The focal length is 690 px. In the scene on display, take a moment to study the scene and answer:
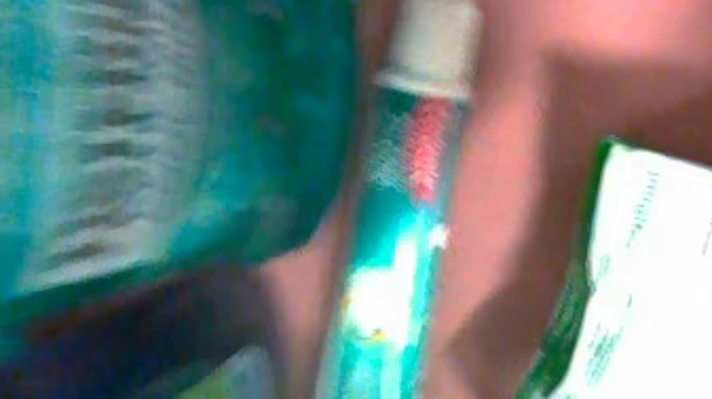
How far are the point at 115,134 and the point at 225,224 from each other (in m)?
0.04

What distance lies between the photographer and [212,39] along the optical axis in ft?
0.41

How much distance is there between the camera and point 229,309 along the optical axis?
19.1 centimetres

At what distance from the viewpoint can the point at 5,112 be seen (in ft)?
0.29

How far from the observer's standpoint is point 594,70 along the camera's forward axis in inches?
6.28

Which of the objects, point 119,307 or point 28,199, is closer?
point 28,199

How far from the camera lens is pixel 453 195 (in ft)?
0.58

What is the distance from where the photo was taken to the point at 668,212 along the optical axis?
0.420 ft

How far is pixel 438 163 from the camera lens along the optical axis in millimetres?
163

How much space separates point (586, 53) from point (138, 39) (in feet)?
0.34

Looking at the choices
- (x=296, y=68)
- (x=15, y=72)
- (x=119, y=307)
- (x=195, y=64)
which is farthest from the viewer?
(x=119, y=307)

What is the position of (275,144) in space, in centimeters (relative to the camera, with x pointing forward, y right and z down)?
(14.8, -1.6, -1.2)

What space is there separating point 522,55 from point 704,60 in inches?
1.69

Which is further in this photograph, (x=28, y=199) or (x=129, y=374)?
(x=129, y=374)

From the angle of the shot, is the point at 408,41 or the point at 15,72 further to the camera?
the point at 408,41

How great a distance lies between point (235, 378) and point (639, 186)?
0.350 ft

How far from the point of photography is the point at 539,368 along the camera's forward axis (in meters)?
0.15

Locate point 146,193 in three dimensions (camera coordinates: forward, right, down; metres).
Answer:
(0.118, -0.033, -0.001)

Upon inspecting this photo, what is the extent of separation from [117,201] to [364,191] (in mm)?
69

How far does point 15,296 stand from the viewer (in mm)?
101

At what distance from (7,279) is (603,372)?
4.22 inches

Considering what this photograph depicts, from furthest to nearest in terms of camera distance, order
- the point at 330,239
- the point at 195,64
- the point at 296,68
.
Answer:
the point at 330,239 > the point at 296,68 > the point at 195,64

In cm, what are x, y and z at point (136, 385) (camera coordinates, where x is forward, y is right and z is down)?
(15.2, -4.5, 3.9)
